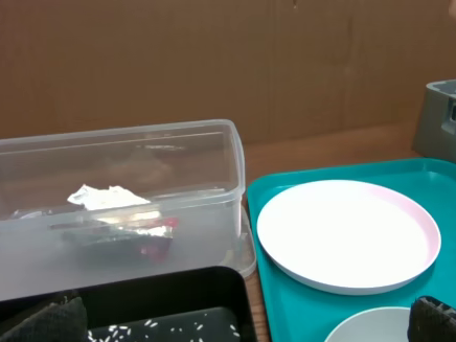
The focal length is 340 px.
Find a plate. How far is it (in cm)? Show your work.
Position in the image: (348, 235)
Opposite edges: (258, 237), (439, 237)
Size in pixels = 439 − 258 = 181 px
Physical size ≈ 18.2 cm
Distance from the camera = focal length × physical size ÷ size in pixels = 340 × 18.2 ÷ 181 = 34.2 cm
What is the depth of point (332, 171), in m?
0.488
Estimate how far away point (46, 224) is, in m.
0.265
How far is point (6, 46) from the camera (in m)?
0.484
